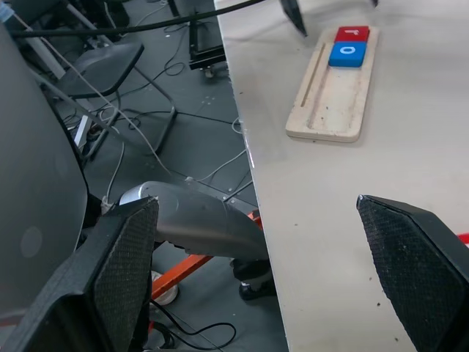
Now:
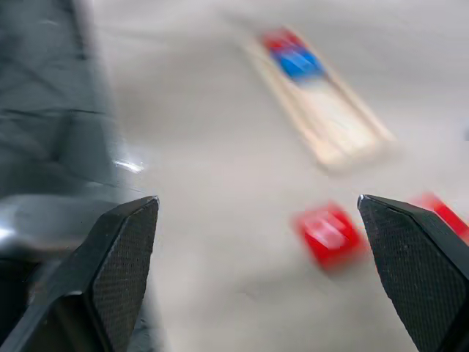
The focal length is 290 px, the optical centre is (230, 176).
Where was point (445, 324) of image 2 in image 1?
on the gripper
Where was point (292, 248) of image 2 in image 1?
hidden
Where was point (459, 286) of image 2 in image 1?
on the gripper
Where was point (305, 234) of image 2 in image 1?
hidden
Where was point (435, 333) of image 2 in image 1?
on the gripper
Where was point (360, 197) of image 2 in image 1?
on the gripper
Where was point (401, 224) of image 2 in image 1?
on the gripper
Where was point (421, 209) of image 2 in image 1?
on the gripper
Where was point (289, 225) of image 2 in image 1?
hidden
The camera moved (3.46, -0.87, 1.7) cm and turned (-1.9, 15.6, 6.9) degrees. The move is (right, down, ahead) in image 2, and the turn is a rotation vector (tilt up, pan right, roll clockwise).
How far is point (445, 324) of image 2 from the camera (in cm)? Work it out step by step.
In image 1: it moves with the camera, so can't triangulate
Estimated depth ≈ 6.2 cm
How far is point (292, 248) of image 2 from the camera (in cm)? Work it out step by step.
In image 1: hidden, so can't triangulate
Estimated depth ≈ 16.8 cm
